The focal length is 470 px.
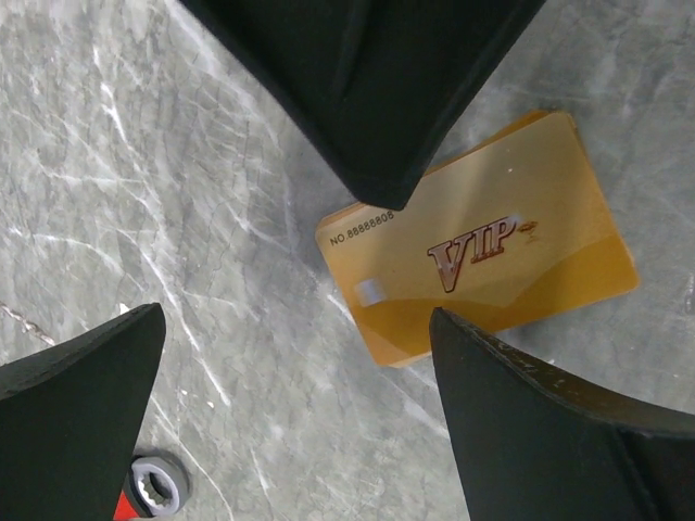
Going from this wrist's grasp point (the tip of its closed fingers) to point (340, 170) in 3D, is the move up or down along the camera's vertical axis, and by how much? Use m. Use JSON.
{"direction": "up", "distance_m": 0.039}

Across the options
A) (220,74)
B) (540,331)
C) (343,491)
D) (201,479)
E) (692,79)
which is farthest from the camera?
(201,479)

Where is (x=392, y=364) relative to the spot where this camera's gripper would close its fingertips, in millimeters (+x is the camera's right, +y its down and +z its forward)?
(32, 18, 20)

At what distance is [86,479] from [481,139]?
0.139m

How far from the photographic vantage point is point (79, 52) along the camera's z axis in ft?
0.655

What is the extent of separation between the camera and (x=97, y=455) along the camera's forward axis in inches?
3.98

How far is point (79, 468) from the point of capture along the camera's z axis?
9.3 cm

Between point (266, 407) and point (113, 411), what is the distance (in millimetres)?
102

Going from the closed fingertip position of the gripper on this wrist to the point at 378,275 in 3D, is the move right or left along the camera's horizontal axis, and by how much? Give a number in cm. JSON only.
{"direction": "right", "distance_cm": 2.7}

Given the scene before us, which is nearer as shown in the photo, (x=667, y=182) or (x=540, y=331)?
(x=667, y=182)

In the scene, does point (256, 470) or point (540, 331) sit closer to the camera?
point (540, 331)

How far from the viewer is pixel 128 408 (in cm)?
11.8

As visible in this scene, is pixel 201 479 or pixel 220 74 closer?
pixel 220 74

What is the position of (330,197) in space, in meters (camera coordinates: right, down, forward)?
(-0.006, -0.023, 0.171)

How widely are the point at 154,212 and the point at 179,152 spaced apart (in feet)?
0.102

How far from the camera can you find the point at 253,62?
8.5 centimetres

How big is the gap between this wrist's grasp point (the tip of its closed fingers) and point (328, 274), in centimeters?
3.4

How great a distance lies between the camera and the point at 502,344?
11.3 centimetres

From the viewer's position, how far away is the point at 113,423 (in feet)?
0.358

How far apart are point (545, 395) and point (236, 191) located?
13.9 cm

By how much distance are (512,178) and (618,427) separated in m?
0.090

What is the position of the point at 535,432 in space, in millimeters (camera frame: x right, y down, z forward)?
(32, 29, 82)

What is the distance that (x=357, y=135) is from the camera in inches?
3.90

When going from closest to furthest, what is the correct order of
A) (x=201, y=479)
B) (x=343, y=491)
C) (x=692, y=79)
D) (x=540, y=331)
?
(x=692, y=79) < (x=540, y=331) < (x=343, y=491) < (x=201, y=479)

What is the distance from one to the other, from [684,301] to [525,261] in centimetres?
4.4

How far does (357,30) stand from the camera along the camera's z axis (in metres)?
0.080

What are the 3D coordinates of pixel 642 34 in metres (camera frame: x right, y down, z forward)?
(0.077, -0.060, 0.128)
